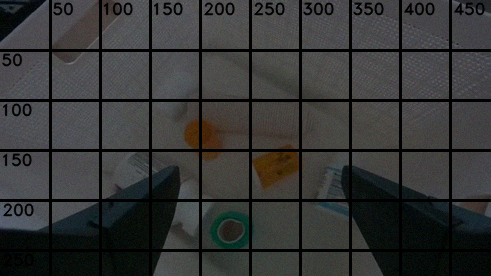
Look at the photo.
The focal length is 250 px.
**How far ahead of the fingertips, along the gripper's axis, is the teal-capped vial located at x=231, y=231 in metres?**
0.162

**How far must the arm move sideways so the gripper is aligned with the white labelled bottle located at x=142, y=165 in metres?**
0.138 left

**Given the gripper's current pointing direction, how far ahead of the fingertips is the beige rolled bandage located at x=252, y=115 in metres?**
0.263

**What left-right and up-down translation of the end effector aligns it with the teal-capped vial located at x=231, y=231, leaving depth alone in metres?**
0.028 left and 0.169 down

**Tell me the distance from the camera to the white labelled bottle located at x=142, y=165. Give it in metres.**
0.308

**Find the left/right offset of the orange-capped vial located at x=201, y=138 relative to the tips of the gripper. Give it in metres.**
0.071 left

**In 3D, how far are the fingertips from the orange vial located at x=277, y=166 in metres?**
0.235

